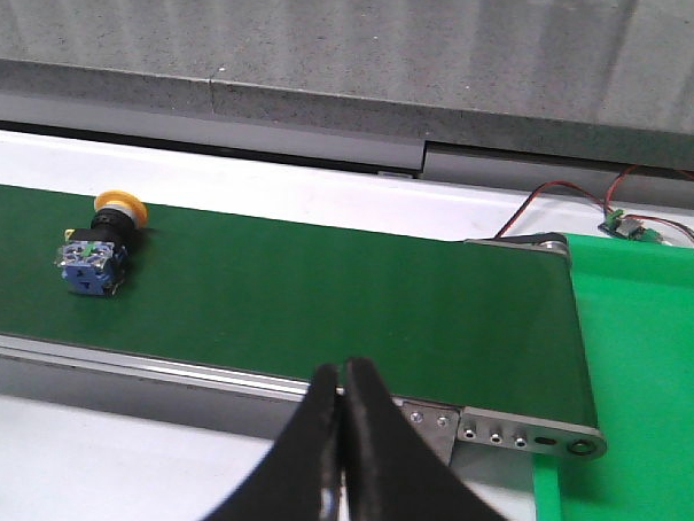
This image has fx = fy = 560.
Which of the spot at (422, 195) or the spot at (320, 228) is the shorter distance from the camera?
The spot at (320, 228) is closer to the camera.
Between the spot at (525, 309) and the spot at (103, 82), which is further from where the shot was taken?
I'd go with the spot at (103, 82).
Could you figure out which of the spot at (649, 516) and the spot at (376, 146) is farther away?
The spot at (376, 146) is further.
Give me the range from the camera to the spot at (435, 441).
I'd estimate 34.6 cm.
